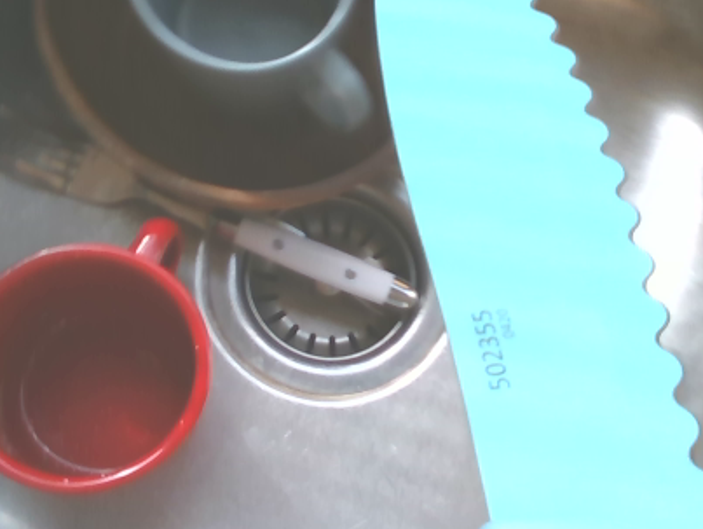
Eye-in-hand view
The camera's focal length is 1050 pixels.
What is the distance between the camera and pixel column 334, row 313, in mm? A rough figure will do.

480 mm

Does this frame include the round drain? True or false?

true

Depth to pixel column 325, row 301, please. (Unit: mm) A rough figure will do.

481 mm

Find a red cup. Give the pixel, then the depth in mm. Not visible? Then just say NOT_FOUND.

column 82, row 365, 451 mm

